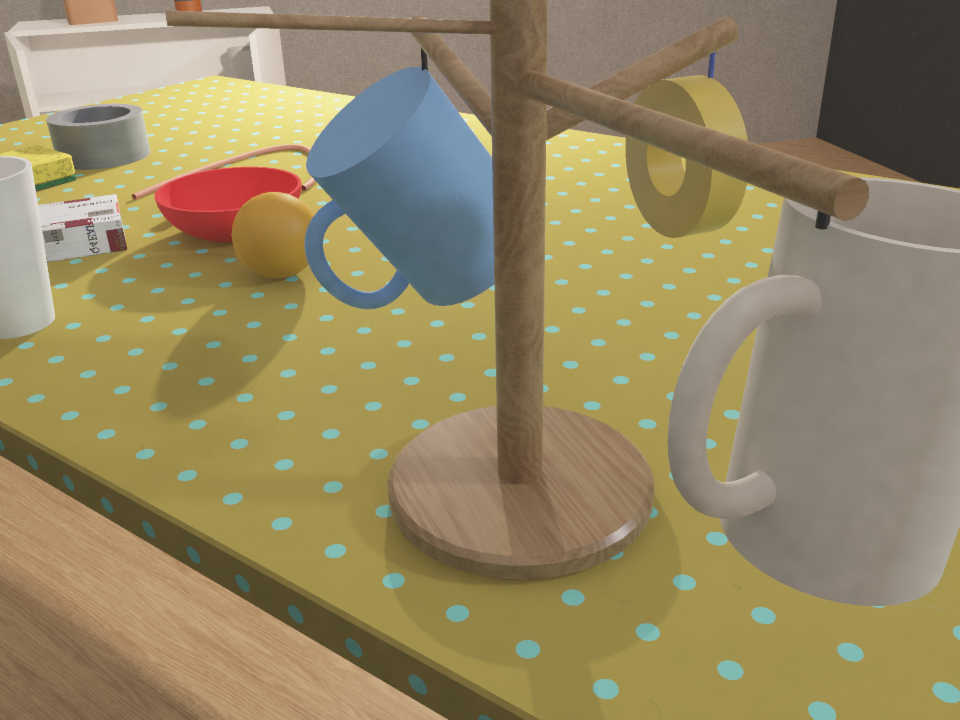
**Question:** how far behind the mug near column 839, row 401, depth-wise, is the surface at column 244, row 233?
**Answer:** Just about 45.0 centimetres.

**Question:** how far behind the surface at column 756, row 529, depth-wise, is the surface at column 384, row 459?
**Answer:** Just about 23.6 centimetres.

**Question:** how far behind the surface at column 870, row 570, depth-wise, is the ball near column 272, row 234?
**Answer:** Just about 43.0 centimetres.

**Question:** how far behind the surface at column 737, row 317, depth-wise, is the surface at column 191, row 352?
**Answer:** Just about 39.6 centimetres.

